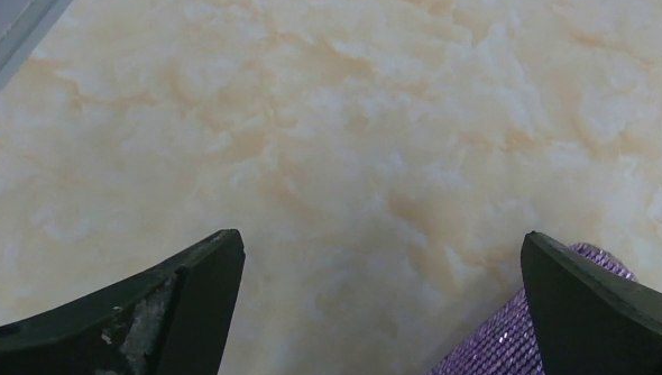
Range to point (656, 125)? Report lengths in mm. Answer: 220 millimeters
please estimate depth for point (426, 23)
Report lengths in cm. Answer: 24.2 centimeters
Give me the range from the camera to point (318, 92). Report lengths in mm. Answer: 231 millimeters
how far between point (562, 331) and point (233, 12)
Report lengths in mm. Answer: 209 millimeters
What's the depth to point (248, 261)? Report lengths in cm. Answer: 20.6 centimeters
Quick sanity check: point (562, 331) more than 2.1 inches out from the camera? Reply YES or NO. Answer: YES
